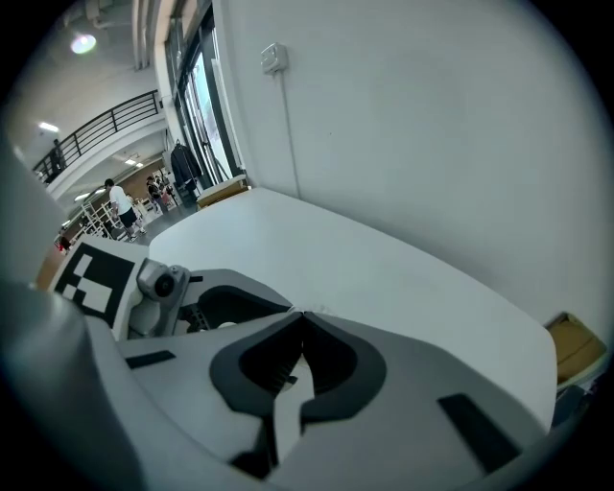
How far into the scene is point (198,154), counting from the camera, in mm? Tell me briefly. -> The distance from the camera to point (198,154) is 2134 millimetres.
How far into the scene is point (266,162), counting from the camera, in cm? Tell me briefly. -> From the lens, point (266,162) is about 59.0 centimetres away.
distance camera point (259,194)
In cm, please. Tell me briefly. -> Point (259,194) appears at a camera distance of 61.1 centimetres.
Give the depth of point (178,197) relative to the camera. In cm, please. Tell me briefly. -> In camera coordinates, point (178,197) has a depth of 313.3 centimetres.
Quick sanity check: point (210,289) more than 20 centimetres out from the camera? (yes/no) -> No
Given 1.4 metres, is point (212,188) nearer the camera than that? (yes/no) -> Yes
